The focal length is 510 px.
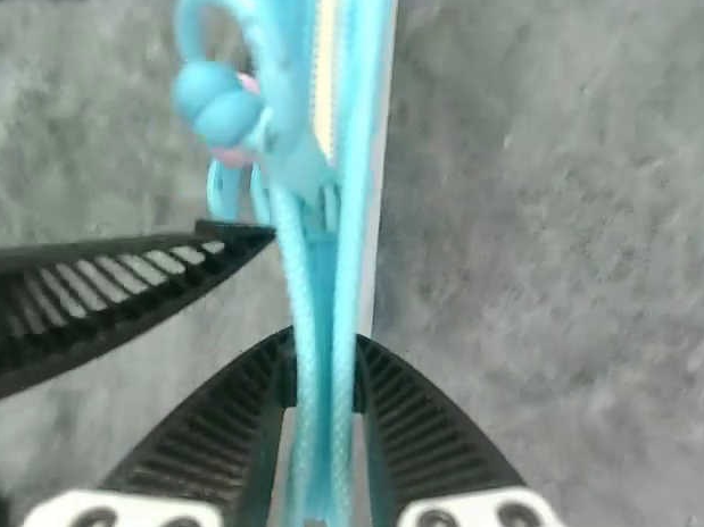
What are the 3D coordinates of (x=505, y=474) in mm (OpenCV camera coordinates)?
(25, 34, 83)

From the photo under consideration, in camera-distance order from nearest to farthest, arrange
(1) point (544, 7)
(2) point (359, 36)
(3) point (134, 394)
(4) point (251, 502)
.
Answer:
(4) point (251, 502)
(2) point (359, 36)
(1) point (544, 7)
(3) point (134, 394)

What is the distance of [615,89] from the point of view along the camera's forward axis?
0.194 m

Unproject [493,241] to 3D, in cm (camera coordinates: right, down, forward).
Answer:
(5.8, -0.9, 20.9)

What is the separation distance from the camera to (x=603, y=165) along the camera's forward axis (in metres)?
0.202

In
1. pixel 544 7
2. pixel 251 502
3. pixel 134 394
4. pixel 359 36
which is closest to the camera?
pixel 251 502

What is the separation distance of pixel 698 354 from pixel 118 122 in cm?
25.9

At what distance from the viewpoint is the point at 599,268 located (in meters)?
0.214

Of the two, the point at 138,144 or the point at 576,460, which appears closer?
the point at 138,144

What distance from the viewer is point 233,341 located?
216mm

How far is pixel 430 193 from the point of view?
202mm

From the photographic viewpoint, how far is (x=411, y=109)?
7.60 inches

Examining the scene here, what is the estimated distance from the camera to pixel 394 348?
0.219 m

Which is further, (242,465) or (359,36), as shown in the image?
(359,36)

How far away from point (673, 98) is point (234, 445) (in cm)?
20.4

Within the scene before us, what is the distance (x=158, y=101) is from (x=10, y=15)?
5.6 cm

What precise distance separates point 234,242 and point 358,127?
0.112 ft

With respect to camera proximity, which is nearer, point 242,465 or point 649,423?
point 242,465

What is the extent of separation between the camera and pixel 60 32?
7.12 inches

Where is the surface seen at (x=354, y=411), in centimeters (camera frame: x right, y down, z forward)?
(0.1, 3.4, 11.9)

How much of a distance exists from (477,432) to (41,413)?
0.202m

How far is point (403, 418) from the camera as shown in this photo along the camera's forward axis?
9.8 cm

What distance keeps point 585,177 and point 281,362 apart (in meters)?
0.152
